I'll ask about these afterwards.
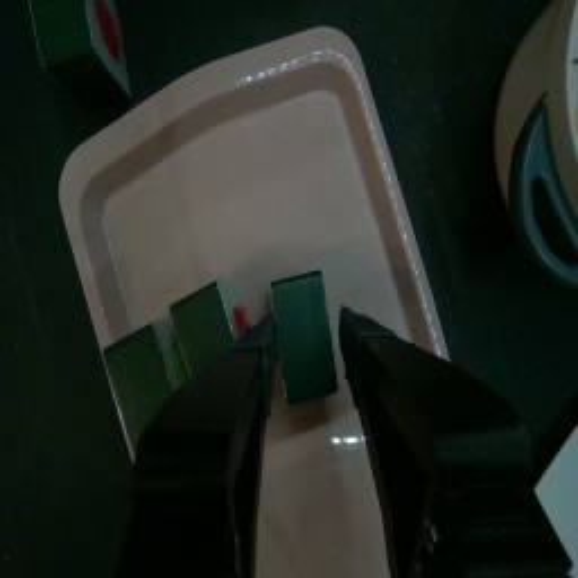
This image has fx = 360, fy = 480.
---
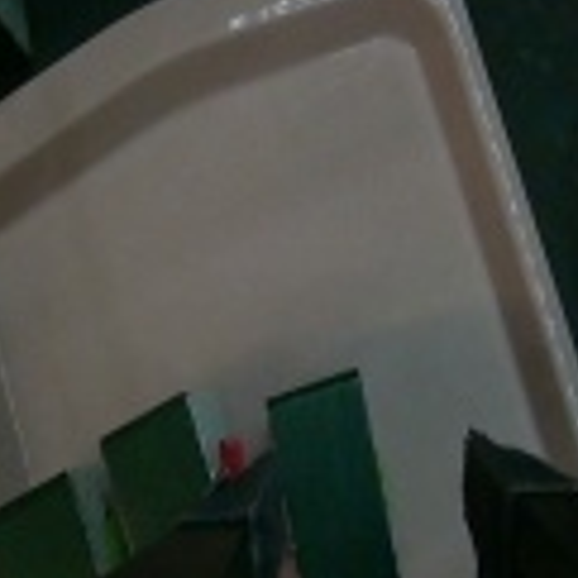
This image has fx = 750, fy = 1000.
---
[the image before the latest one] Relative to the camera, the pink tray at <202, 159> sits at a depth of 6.8 inches.
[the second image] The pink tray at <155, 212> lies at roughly 7.9 inches from the camera.
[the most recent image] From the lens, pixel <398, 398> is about 7.6 inches away.
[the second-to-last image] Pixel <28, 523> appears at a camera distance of 6.4 inches.
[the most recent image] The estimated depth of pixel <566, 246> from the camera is 7.7 inches.
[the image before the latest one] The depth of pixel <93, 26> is 5.5 inches.
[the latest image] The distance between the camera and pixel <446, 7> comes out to 7.8 inches.
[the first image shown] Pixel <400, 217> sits 6.7 inches from the camera.
